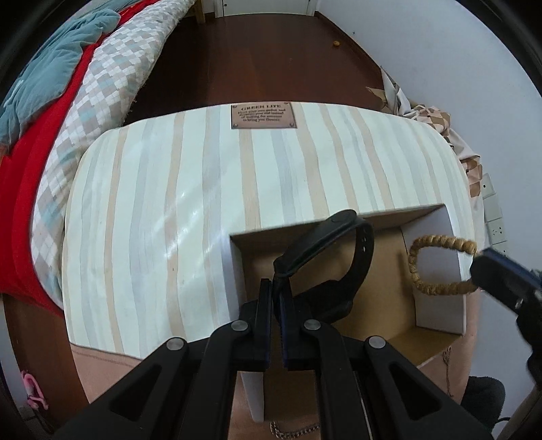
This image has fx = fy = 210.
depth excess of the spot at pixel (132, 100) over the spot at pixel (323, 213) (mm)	90
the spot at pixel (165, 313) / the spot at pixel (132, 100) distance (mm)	402
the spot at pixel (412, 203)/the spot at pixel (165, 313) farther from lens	spot at pixel (412, 203)
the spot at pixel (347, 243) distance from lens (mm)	185
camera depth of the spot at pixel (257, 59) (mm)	880
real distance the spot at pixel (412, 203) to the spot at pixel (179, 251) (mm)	260
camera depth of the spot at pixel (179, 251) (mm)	176
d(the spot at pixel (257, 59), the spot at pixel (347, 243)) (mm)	1206
